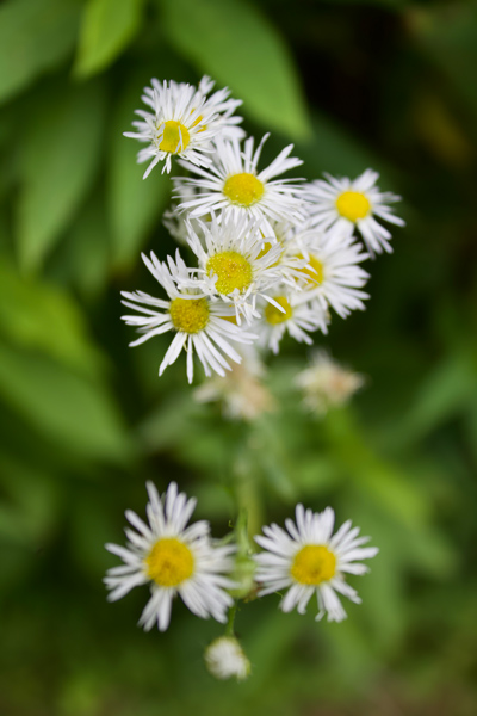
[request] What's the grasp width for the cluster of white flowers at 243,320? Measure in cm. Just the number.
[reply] 2.7
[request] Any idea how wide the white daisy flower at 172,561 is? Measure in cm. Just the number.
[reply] 1.7
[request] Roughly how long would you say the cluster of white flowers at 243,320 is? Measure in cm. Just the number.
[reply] 6.8
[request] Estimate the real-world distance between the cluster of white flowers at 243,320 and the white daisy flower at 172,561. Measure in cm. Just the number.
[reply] 2.9
